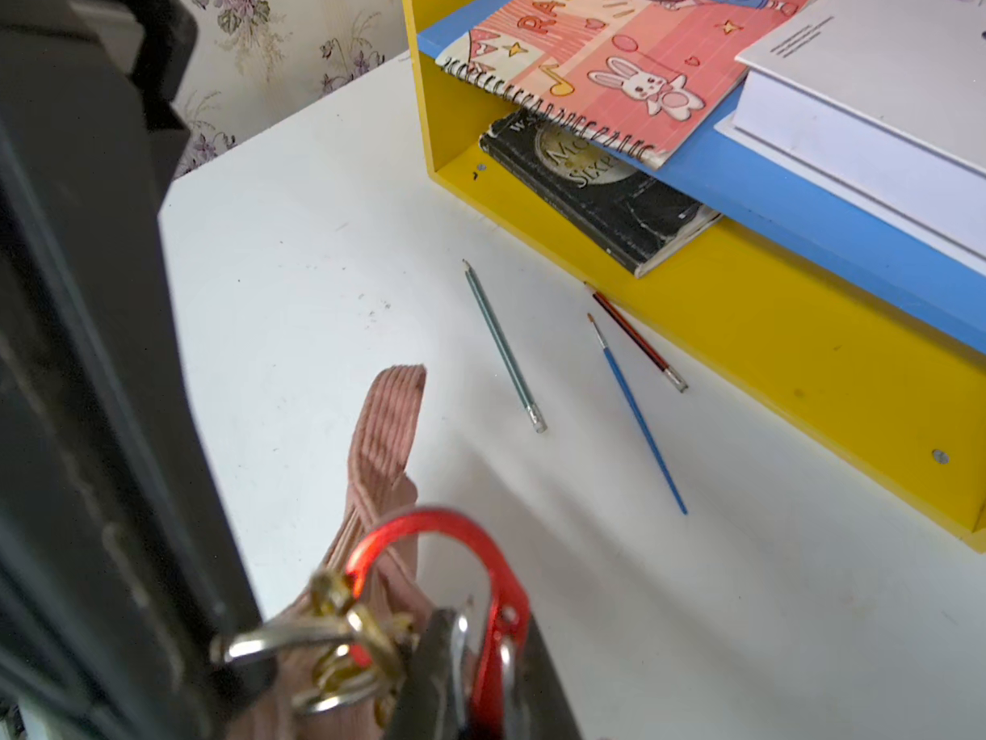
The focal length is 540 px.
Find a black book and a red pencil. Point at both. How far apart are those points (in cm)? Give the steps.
Black book: at (618, 202), depth ≈ 48.1 cm
Red pencil: at (602, 300), depth ≈ 45.6 cm
Offset in the image plane ≈ 8.4 cm
Depth offset = 48.1 - 45.6 = 2.5 cm
Straight-line distance = sqrt(offset in the image plane^2 + depth offset^2) = sqrt(8.4^2 + 2.5^2) = 8.8 cm
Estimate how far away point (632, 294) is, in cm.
45.1
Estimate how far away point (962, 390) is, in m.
0.384
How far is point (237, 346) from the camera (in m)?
0.459
